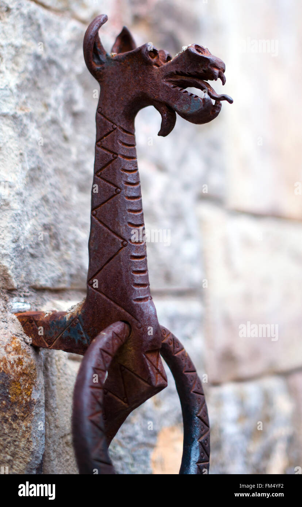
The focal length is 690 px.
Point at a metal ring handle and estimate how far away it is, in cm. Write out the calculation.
Position in the image: (93, 401)
Endpoints: (85, 472), (105, 328)
Apparent size = √((105 − 85)² + (472 − 328)²) = 145 px
Physical size ≈ 7.2 cm
Depth = focal length × physical size / apparent size = 690 × 7.2 / 145 = 34.3 cm
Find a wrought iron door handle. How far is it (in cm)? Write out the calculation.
Position in the image: (127, 255)
Endpoints: (113, 472), (141, 46)
Apparent size = √((141 − 113)² + (472 − 46)²) = 427 px
Physical size ≈ 24.1 cm
Depth = focal length × physical size / apparent size = 690 × 24.1 / 427 = 38.9 cm
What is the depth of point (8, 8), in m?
0.44
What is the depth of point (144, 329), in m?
0.38
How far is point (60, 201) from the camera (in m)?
0.48
